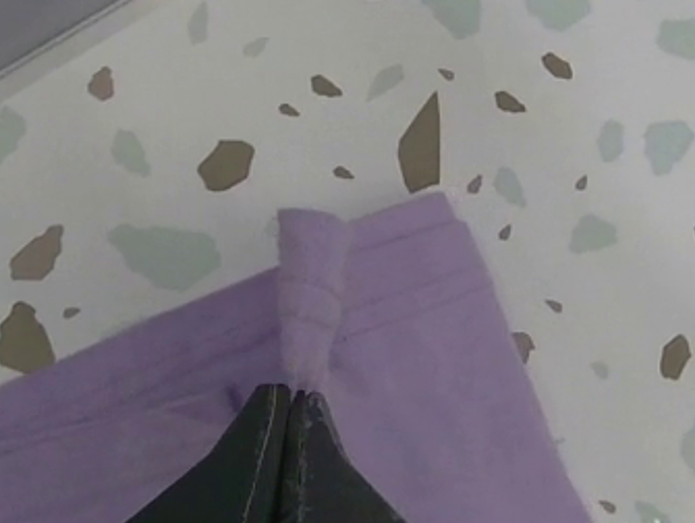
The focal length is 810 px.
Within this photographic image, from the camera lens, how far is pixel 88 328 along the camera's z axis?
24.2cm

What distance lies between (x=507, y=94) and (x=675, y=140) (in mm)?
55

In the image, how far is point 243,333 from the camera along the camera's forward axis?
0.795 ft

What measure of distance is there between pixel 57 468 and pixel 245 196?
0.10 m

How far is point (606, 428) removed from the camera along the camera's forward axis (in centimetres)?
23.9

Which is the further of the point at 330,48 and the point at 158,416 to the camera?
the point at 330,48

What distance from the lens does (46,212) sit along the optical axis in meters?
0.25

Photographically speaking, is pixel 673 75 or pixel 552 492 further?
pixel 673 75

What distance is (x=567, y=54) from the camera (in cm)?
26.1

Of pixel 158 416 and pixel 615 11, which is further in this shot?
pixel 615 11

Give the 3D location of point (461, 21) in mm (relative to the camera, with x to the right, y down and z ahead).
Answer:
(37, -77, 262)

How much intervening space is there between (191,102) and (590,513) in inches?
6.83

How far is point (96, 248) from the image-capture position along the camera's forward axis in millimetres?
247

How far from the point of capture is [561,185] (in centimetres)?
25.3

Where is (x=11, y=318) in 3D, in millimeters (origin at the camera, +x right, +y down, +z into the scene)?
(-102, 17, 242)

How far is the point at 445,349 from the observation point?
24.1 centimetres

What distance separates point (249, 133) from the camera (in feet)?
0.83

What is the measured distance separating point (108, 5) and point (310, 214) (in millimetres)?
97

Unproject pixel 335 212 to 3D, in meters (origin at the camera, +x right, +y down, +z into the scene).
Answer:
(-0.004, -0.015, 0.250)

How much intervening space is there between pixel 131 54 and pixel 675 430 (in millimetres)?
204

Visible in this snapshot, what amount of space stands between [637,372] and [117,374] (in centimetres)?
15.6
